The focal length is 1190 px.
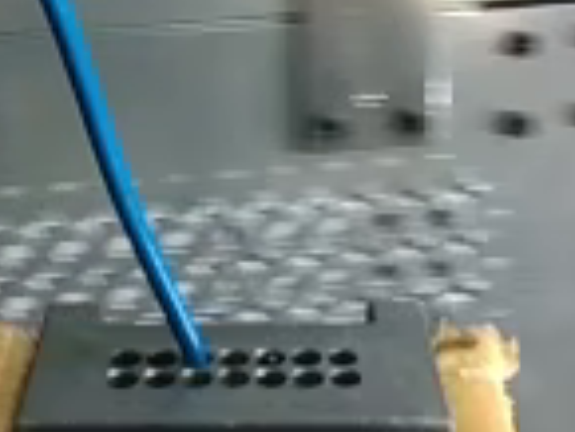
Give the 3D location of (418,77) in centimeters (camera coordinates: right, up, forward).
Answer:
(4.7, 5.0, 43.5)

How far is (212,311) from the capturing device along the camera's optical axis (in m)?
0.45

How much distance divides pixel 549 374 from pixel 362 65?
148 mm

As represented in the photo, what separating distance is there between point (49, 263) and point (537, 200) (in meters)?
0.18

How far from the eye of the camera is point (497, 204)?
1.500 ft

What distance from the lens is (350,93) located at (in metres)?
0.43

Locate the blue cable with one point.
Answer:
[53,25]

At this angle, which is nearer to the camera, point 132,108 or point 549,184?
point 132,108

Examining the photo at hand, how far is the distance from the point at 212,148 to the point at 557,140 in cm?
13.0

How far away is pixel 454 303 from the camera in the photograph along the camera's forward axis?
1.529 ft

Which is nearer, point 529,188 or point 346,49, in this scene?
point 346,49

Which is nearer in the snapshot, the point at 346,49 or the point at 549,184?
the point at 346,49

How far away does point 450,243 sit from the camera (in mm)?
459

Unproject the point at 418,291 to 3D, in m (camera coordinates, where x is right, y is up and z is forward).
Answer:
(0.050, -0.029, 0.463)

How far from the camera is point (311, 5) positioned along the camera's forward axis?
1.389 feet

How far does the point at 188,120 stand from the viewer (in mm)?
430

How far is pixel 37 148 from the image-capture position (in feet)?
1.39

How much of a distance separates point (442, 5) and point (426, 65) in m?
0.02
